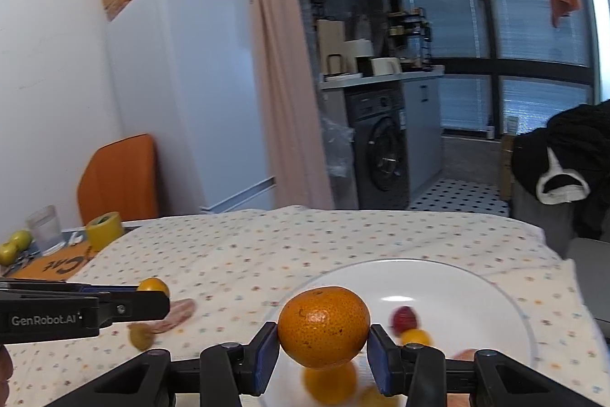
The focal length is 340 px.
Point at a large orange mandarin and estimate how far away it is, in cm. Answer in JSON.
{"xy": [324, 325], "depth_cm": 12.8}
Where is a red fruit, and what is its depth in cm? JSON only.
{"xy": [405, 319], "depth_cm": 26.8}
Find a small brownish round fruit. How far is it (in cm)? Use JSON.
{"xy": [331, 387], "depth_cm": 21.4}
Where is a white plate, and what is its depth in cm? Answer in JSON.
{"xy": [460, 309], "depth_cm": 27.3}
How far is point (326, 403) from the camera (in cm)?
21.8
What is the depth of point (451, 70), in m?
2.313
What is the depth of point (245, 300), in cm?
35.7
